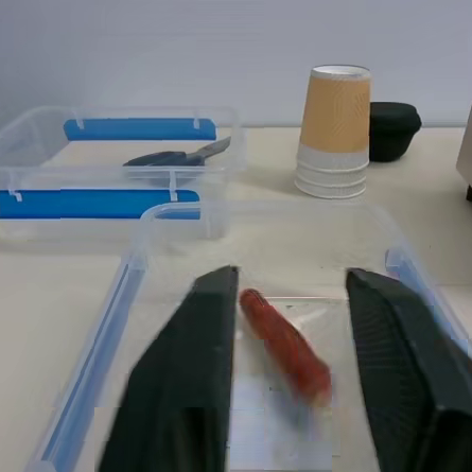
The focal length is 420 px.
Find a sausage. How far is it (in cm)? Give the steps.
Location: (308, 373)
Edges: (273, 357), (300, 334)
Size in the image = sqrt((300 - 273)^2 + (357 - 334)^2) = 35 px
True size ≈ 1.8 cm
Distance from the camera = focal length * true size / size in the image = 420 * 1.8 / 35 = 21.6 cm
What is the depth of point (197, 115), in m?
0.51
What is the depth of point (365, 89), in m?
0.37
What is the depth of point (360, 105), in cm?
37.3
